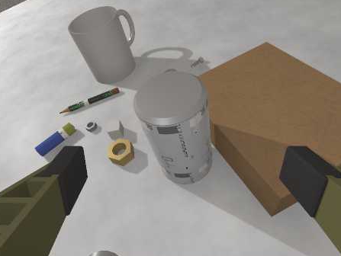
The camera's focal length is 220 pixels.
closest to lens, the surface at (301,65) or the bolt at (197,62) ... the surface at (301,65)
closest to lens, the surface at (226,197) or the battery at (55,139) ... the surface at (226,197)
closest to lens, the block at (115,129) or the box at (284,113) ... the box
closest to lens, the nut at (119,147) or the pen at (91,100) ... the nut
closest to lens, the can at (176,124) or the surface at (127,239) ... the can at (176,124)
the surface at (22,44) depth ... 24.4in
